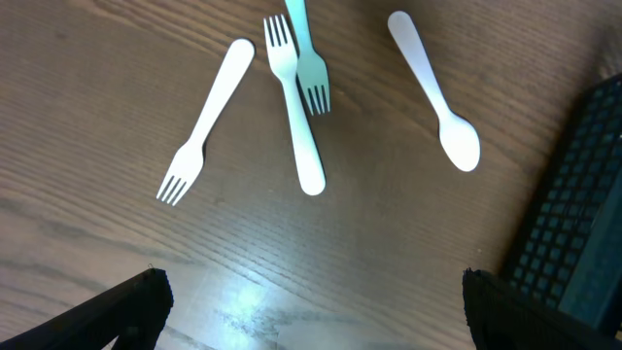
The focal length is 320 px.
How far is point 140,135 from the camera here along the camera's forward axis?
28.5 cm

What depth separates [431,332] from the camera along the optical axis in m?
0.289

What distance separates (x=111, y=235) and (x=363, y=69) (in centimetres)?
27.6

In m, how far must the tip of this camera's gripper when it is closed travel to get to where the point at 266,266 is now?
0.202

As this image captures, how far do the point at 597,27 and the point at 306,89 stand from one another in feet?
0.918

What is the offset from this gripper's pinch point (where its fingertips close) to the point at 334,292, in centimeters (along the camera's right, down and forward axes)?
(2.0, 7.3, 19.2)

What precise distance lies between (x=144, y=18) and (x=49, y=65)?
9.6cm

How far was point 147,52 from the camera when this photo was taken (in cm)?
28.6

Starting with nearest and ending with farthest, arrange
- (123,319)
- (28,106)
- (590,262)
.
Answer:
(123,319) < (590,262) < (28,106)

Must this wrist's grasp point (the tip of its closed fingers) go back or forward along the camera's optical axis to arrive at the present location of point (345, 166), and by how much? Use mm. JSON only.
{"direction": "forward", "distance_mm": 193}

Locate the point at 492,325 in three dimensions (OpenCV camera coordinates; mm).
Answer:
(46, 39, 81)

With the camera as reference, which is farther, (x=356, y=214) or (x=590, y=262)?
(x=356, y=214)

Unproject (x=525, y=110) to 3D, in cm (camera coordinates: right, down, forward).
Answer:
(19.8, -6.1, 29.2)

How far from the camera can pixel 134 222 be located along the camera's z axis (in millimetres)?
285

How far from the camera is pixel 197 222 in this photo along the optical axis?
0.937 ft

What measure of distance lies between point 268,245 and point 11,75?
0.280 metres

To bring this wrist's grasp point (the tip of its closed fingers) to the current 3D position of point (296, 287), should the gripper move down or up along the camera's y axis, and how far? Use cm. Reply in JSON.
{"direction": "down", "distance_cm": 6.8}

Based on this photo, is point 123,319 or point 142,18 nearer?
point 123,319

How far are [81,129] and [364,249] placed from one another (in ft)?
0.921

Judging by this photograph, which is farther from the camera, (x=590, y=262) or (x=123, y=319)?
(x=590, y=262)

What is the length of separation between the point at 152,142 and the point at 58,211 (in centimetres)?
10.5

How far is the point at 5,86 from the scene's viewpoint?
28.4cm

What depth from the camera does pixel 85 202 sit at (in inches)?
11.18

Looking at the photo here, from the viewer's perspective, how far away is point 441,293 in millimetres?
289

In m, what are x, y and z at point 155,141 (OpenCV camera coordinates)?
(-0.143, -0.031, 0.286)

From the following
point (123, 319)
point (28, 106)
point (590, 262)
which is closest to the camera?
point (123, 319)

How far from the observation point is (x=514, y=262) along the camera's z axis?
0.910 ft
